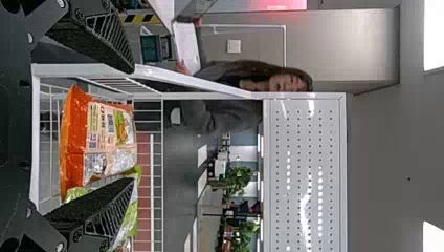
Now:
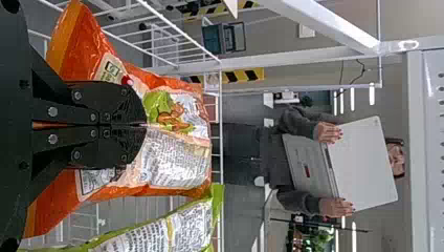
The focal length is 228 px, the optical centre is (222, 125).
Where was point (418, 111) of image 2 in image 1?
[267, 130]
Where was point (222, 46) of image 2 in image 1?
[159, 54]
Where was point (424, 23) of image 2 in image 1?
[316, 54]
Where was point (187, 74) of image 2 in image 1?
[138, 100]
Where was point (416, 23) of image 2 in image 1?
[311, 53]
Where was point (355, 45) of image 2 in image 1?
[235, 96]
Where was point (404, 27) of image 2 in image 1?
[304, 55]
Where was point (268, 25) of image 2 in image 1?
[202, 39]
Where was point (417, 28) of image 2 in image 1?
[312, 57]
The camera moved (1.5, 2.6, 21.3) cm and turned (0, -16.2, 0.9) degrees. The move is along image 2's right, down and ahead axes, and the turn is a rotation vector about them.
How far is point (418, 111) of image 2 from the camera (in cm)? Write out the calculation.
In image 1: (267, 130)
Lens distortion: small
Without the rotation = (267, 130) rotated by (0, 16.2, -0.9) degrees = (340, 129)
Disparity in x = 340 - 418 = -78 px
Pixels from centre = 340 - 222 = 118 px
Depth = (focal length * move right - pixels from centre * move ahead) / disparity = (228 * 1.5 - 118 * 21.3) / (-78) = (342 - 2513.4) / (-78) = -2171.4 / (-78) = 27.8 cm
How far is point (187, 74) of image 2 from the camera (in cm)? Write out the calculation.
In image 1: (138, 100)
Lens distortion: small
Without the rotation = (138, 100) rotated by (0, 16.2, -0.9) degrees = (206, 102)
Disparity in y = 102 - 74 = 28 px
Pixels from centre = 102 - 125 = -23 px
Depth = (focal length * move down - pixels from centre * move ahead) / disparity = (228 * 2.6 - (-23) * 21.3) / 28 = (592.8 - (-489.9)) / 28 = 1082.7 / 28 = 38.7 cm
